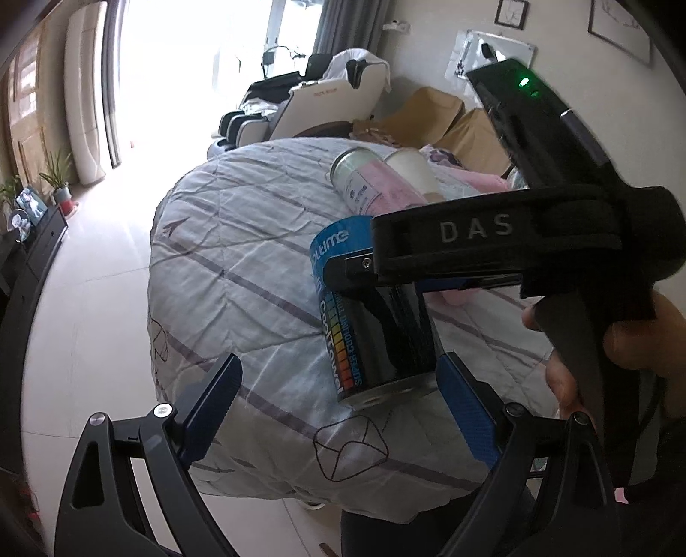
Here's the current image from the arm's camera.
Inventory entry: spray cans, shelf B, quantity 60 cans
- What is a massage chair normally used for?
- It's used for sitting in while it massages the body.
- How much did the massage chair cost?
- The photo doesn't show what the massage chair cost, so I can't tell.
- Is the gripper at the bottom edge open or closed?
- It's open.
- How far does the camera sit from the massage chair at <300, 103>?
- 132.2 cm
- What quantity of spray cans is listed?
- 60 cans
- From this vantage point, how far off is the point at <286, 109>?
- 130.6 cm
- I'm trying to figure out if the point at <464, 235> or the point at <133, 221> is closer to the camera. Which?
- the point at <464, 235>
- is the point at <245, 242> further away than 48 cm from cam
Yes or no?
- no
